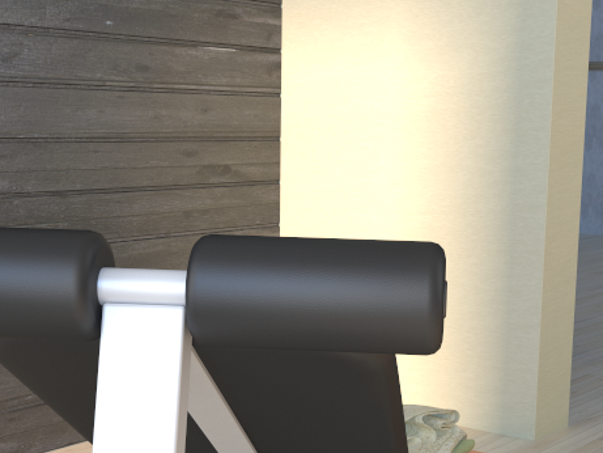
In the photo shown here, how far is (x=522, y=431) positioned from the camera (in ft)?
9.87

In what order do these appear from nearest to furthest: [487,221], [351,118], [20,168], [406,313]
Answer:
[406,313]
[20,168]
[487,221]
[351,118]

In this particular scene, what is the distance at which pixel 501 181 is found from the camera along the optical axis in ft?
9.87

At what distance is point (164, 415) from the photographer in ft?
2.74

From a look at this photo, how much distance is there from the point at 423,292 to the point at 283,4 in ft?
8.93

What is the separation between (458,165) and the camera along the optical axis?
309 cm

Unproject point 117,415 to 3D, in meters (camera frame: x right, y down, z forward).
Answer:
(-0.13, 0.14, 0.84)

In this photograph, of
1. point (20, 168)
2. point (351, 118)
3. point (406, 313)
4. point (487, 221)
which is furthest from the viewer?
point (351, 118)

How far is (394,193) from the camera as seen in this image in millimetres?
3222

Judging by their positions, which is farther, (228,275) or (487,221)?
(487,221)

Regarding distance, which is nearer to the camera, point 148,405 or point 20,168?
point 148,405

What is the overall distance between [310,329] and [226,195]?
250 centimetres

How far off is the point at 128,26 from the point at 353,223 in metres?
0.83

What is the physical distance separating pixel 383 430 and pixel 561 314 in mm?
2046

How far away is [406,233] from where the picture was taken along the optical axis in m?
3.21

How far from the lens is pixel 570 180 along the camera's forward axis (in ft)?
9.93

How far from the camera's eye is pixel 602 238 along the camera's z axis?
3.94 metres

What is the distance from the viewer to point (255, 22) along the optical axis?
11.0ft

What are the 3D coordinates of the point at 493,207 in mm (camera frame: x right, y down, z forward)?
(503, -50, 3026)

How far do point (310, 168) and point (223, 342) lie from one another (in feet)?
8.46

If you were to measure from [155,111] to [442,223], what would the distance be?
2.67 feet

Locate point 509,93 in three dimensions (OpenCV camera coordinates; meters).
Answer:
(0.53, -0.34, 2.98)

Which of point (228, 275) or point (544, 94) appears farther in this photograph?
point (544, 94)
